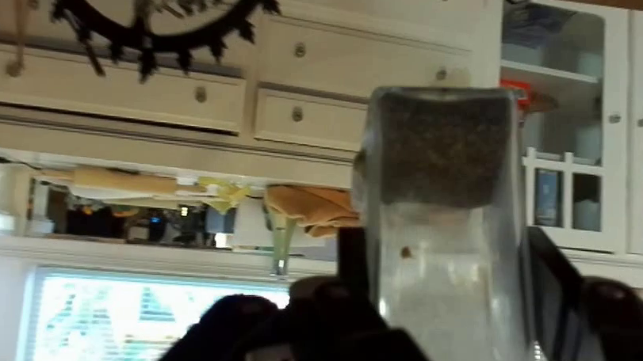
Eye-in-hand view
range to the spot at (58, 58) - 1.48 m.
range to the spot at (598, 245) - 1.80 m.
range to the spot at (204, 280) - 1.94 m.
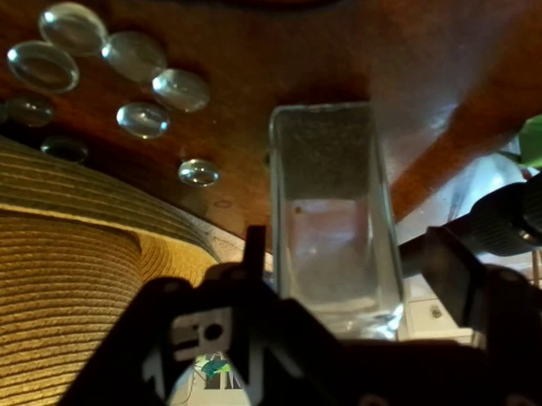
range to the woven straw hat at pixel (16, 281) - 0.17 m.
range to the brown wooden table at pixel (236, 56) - 0.14 m.
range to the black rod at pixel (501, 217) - 0.20 m.
